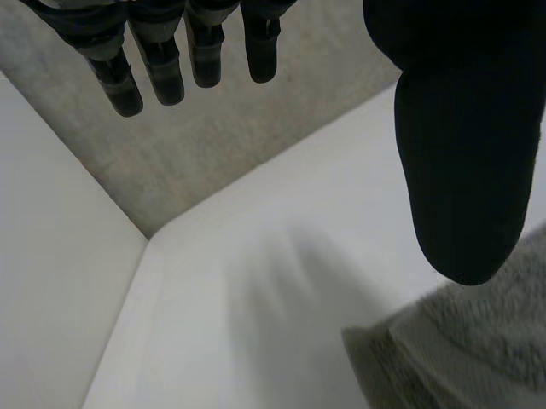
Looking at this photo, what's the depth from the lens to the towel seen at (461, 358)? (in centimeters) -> 15.3
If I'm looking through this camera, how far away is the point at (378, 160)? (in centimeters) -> 36.5
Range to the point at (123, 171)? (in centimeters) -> 56.1
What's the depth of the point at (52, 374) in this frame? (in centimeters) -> 28.6
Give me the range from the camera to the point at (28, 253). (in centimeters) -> 33.7
